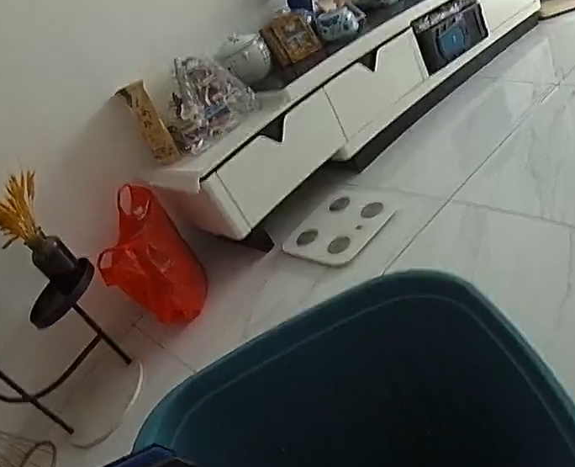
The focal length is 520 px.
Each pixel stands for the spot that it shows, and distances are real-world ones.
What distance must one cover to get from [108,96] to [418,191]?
3.287 feet

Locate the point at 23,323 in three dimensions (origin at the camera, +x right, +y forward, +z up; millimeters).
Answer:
(-832, 1447, -224)

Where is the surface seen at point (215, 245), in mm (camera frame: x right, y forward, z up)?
(-249, 1788, -35)

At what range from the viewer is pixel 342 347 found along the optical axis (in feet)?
0.872

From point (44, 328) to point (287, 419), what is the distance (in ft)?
4.738

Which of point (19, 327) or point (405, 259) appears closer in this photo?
point (405, 259)

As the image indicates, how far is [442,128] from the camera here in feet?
5.747

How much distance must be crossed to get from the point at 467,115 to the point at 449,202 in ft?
1.736

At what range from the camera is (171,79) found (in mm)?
1647

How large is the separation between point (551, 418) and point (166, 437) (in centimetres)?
19.0

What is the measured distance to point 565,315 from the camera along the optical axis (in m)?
0.929

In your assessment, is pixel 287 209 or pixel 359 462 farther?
pixel 287 209

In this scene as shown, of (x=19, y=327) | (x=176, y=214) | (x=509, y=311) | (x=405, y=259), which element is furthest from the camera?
(x=176, y=214)

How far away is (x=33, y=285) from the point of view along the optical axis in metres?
1.453

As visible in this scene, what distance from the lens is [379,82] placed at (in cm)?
171.7

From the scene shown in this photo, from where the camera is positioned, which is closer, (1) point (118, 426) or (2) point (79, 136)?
(1) point (118, 426)

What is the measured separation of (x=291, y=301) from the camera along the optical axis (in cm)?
136.5

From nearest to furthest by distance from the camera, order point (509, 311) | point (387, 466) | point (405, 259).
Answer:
point (387, 466), point (509, 311), point (405, 259)

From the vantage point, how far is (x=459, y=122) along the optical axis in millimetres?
1740

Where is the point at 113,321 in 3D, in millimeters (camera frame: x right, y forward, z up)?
(-574, 1606, -255)

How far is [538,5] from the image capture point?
2.253 metres

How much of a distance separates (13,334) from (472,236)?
1.364 metres

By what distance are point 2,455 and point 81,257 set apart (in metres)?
0.712
